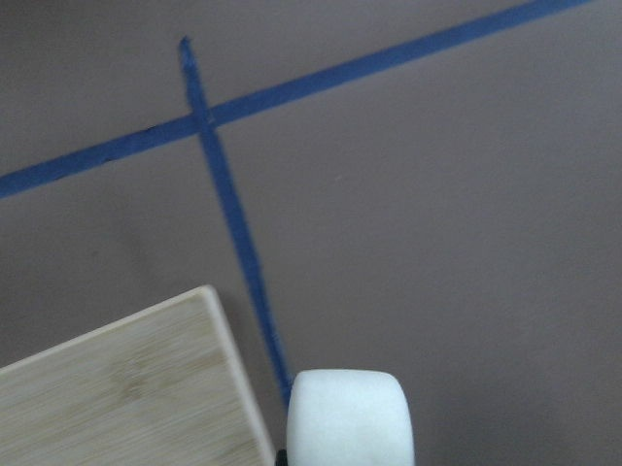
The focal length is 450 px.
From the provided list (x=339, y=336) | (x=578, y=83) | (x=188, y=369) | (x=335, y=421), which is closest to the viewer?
(x=335, y=421)

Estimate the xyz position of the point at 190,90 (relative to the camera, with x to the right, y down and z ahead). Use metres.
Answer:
(-0.060, -0.071, 0.222)

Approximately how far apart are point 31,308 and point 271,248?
114 mm

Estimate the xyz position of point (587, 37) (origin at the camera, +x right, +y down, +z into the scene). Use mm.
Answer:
(152, -109, 248)

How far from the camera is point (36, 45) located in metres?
0.215

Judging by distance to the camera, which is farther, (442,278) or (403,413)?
(442,278)

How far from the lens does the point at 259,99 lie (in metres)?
0.225

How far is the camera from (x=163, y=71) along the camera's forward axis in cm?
22.1

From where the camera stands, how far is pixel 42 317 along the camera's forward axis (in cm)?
20.9

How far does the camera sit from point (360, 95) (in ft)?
0.759

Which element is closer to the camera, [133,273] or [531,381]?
[133,273]

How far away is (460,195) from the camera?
23.5 cm

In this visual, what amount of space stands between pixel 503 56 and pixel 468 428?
196 mm

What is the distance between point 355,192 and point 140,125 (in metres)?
0.110

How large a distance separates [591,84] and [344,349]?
197mm

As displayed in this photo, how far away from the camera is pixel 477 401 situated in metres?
0.231

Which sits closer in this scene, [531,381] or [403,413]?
[403,413]

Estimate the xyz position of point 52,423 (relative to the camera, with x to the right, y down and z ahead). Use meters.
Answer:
(-0.111, 0.081, 0.193)

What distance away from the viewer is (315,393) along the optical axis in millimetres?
130

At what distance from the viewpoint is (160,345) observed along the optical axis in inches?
7.85

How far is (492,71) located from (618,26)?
0.267 feet

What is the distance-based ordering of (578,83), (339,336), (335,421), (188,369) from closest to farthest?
(335,421) < (188,369) < (339,336) < (578,83)

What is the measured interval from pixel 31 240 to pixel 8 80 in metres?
0.077
